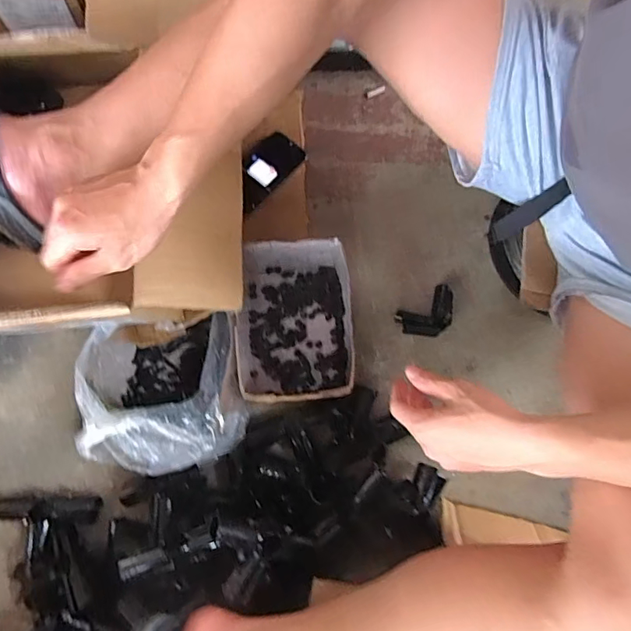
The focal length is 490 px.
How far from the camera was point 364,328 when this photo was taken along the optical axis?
2.342ft

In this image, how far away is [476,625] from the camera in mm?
406

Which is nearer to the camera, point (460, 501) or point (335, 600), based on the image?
point (335, 600)

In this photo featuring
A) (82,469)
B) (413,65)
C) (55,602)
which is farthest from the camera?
(82,469)

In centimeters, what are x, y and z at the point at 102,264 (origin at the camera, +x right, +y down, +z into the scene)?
(-18.9, -4.5, 43.1)

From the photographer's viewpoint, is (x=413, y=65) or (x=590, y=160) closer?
(x=590, y=160)

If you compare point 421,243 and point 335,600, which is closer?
point 335,600

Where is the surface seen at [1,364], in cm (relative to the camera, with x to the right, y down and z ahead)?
(-45.6, 7.2, 70.4)

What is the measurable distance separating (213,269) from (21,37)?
0.953ft

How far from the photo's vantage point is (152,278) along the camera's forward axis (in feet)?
1.84

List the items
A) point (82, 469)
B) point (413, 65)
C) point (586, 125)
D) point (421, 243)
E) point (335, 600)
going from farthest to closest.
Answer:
point (421, 243)
point (82, 469)
point (413, 65)
point (335, 600)
point (586, 125)

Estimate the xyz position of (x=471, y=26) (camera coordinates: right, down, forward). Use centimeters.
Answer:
(15.5, -28.7, 48.3)

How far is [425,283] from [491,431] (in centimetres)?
34.4

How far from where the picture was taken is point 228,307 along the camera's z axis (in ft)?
1.97

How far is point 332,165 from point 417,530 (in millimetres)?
540

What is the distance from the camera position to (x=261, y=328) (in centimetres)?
71.0

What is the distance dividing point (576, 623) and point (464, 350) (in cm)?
37.7

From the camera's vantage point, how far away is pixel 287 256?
2.259 feet

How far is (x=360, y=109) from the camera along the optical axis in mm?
806

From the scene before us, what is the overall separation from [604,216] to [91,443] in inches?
22.54

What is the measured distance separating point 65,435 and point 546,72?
28.95 inches

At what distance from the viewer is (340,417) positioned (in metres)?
0.65

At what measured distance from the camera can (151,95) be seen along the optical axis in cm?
49.5
